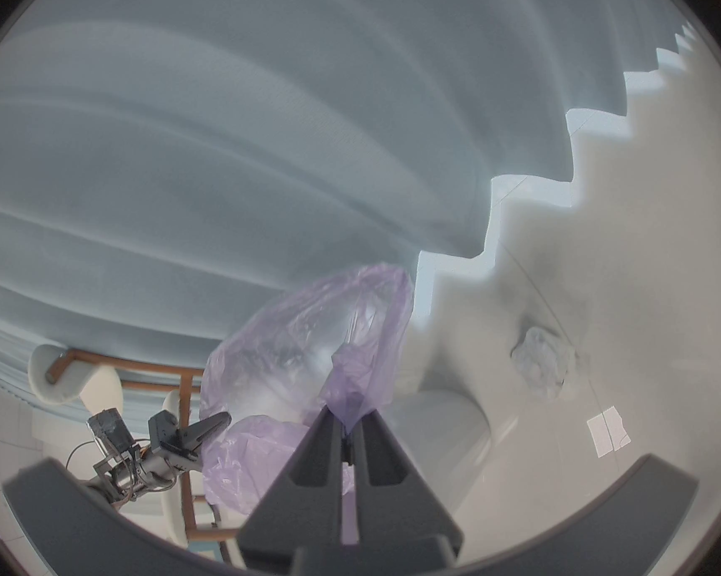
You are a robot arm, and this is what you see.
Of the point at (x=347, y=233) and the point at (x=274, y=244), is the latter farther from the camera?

No

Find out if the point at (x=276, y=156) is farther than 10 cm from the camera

Yes

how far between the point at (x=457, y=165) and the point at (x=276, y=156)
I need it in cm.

20.8 cm

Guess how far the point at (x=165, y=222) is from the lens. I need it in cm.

16.2 cm

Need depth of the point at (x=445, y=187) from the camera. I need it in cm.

22.6 cm

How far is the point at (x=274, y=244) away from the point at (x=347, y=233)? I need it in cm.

10.8 cm

